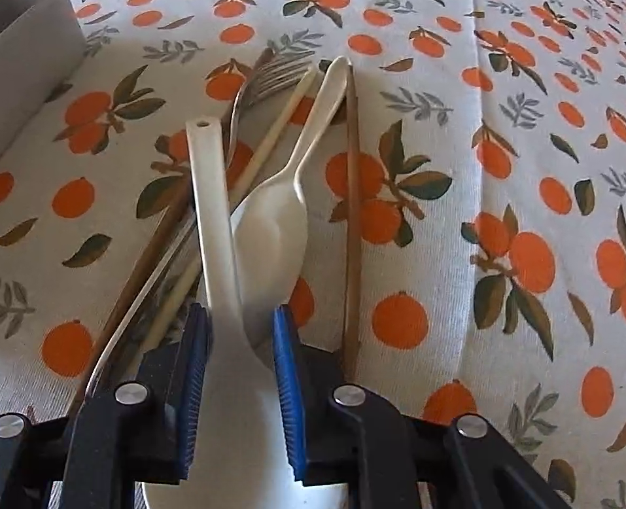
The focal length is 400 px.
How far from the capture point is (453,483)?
6.3 cm

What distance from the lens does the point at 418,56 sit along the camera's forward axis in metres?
0.213

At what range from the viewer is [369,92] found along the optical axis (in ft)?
0.632

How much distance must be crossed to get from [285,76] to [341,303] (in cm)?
12.2

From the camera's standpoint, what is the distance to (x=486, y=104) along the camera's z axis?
0.650ft

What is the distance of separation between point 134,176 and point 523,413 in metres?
0.184

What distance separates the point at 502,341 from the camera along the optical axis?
0.139 metres

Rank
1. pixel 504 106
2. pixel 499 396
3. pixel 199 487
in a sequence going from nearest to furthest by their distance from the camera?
1. pixel 199 487
2. pixel 499 396
3. pixel 504 106

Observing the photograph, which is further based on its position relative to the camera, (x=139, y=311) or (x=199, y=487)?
(x=139, y=311)

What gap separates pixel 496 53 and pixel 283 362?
0.797 ft

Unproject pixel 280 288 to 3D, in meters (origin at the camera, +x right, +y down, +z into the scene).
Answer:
(-0.010, 0.011, 0.130)

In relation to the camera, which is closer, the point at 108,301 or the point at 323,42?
the point at 108,301

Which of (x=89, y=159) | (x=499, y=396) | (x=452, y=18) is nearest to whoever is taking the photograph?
(x=499, y=396)

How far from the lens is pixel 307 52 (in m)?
0.205

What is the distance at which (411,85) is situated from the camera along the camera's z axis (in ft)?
0.653

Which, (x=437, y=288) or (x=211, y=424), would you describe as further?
(x=437, y=288)

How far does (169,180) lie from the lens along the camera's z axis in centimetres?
15.9

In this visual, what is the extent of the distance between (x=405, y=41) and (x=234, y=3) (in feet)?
0.383

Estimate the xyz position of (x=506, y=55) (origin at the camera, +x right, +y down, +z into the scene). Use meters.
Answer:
(0.137, -0.127, 0.225)

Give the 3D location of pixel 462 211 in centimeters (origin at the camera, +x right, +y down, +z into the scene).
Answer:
(6.4, -1.7, 16.3)

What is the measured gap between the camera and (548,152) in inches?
7.36

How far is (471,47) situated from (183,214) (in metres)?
0.210
